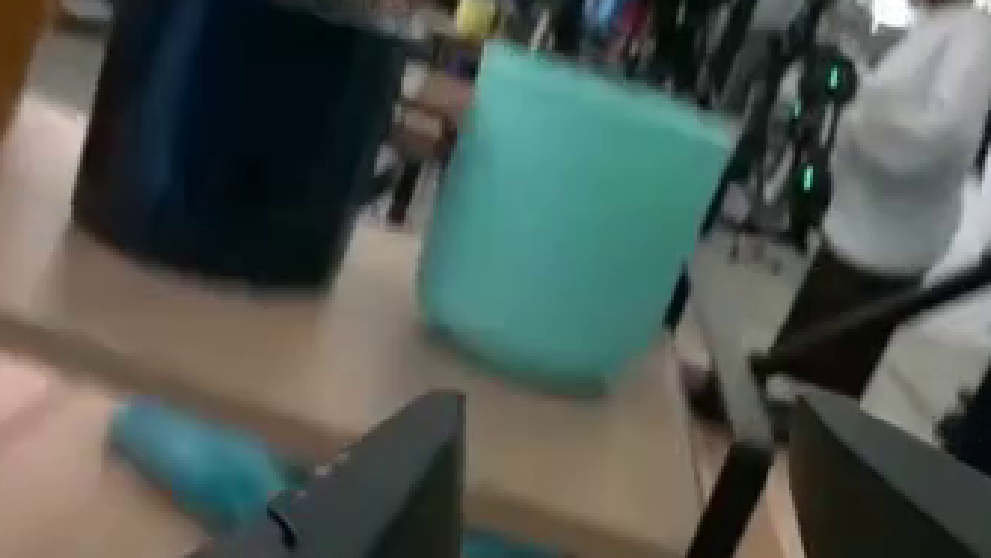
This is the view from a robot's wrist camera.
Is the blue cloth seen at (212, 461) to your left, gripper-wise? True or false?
True.
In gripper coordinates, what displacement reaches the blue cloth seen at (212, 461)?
Left: 17.5 centimeters, down: 18.4 centimeters and forward: 29.9 centimeters.
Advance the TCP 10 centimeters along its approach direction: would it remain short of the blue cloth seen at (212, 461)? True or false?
True.
